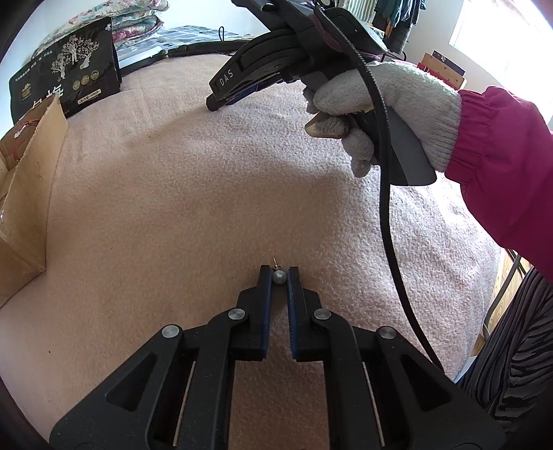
point column 284, row 124 camera depth = 204 mm
point column 446, row 211 depth value = 180 mm
farther object (point column 159, row 173 | point column 287, row 152) = point column 287, row 152
point column 233, row 79/point column 347, row 200 farther from lens = point column 347, row 200
range to point column 298, row 87 = 266 mm
straight-line distance point column 159, row 173 to point column 287, row 152 = 109 mm
